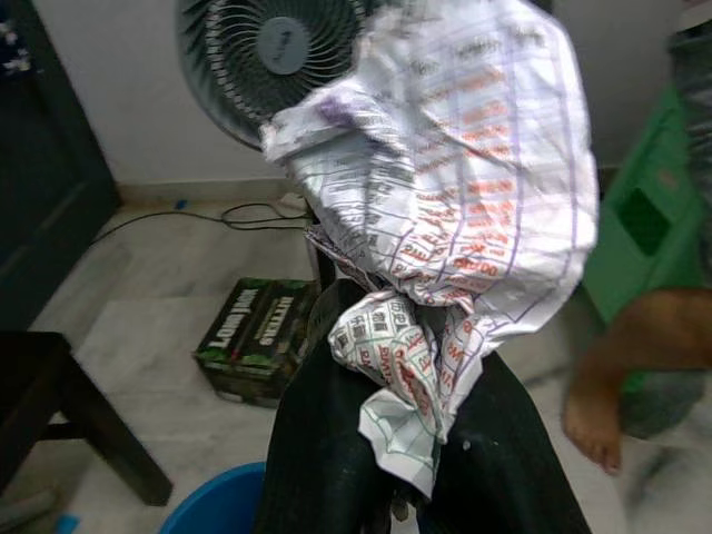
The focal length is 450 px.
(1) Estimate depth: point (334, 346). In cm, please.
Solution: About 6.4 centimeters
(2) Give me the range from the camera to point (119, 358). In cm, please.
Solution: About 103.6 centimeters
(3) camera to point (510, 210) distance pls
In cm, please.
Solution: About 6.5 centimeters
